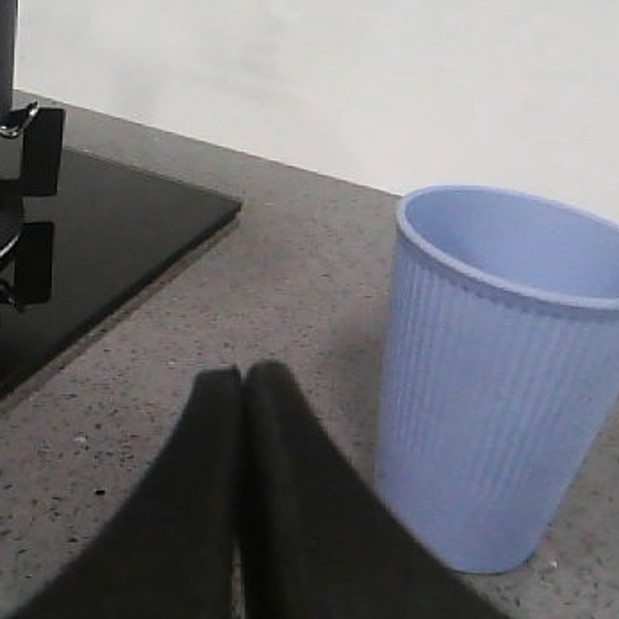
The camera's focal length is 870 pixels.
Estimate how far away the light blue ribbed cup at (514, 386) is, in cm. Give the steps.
Actual size ≈ 6.8 cm
Edges: (392, 321), (598, 430)
Size in the image = √((598 − 392)² + (430 − 321)²) = 233 px
Depth = focal length × actual size ÷ size in the image = 870 × 6.8 ÷ 233 = 25.4 cm
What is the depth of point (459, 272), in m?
0.24
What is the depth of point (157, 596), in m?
0.06
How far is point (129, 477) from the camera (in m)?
0.30
